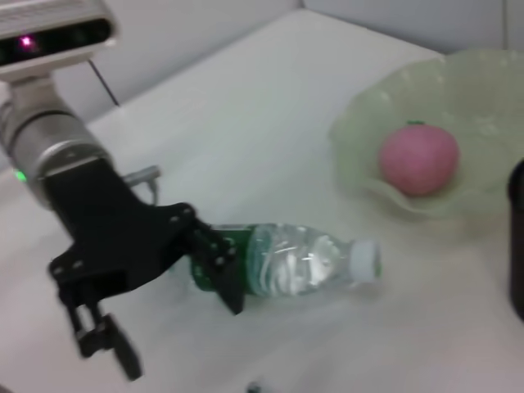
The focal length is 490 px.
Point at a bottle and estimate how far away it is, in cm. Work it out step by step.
Pixel: (288, 259)
Edge pixels: (297, 226), (299, 294)
Span in pixels = sqrt((299 - 297)^2 + (294 - 226)^2) = 68 px
Real span ≈ 5.5 cm
Distance = focal length * real span / span in pixels = 490 * 5.5 / 68 = 39.6 cm
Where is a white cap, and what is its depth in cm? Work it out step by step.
Pixel: (364, 265)
Edge pixels: (364, 241), (364, 282)
Span in pixels = 282 - 241 = 41 px
Real span ≈ 3.1 cm
Distance = focal length * real span / span in pixels = 490 * 3.1 / 41 = 37.0 cm
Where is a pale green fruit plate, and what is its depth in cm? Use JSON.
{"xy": [467, 93], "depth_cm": 49.2}
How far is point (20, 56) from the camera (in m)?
0.335
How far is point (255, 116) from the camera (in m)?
0.648
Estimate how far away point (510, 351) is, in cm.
32.8
